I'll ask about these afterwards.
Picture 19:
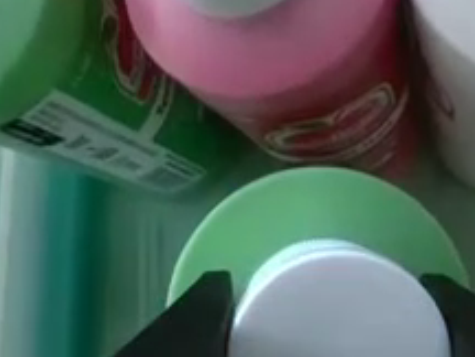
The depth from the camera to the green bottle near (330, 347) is 8.4 centimeters.
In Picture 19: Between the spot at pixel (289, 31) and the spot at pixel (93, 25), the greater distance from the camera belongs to the spot at pixel (93, 25).
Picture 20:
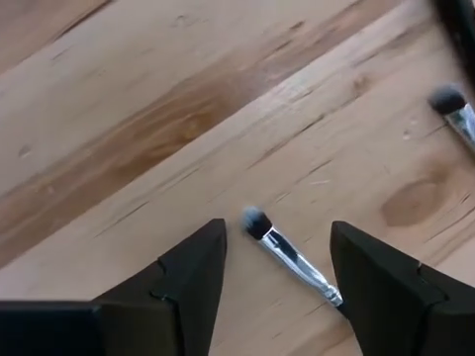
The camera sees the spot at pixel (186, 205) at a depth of 11.0 centimeters.
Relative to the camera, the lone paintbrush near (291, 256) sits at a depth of 11.8 centimeters.
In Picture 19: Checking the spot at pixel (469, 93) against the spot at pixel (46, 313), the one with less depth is the spot at pixel (469, 93).
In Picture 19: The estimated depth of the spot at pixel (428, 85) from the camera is 15.0 centimeters.
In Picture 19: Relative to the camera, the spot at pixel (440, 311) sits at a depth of 9.0 centimeters.
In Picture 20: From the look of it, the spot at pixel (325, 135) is 11.2 centimeters from the camera.
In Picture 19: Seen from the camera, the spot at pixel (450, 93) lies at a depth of 13.9 centimeters.
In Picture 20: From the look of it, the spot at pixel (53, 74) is 9.9 centimeters from the camera.
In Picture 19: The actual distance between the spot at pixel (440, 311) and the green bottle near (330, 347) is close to 1.7 centimeters.
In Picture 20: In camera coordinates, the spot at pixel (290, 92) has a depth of 10.9 centimeters.
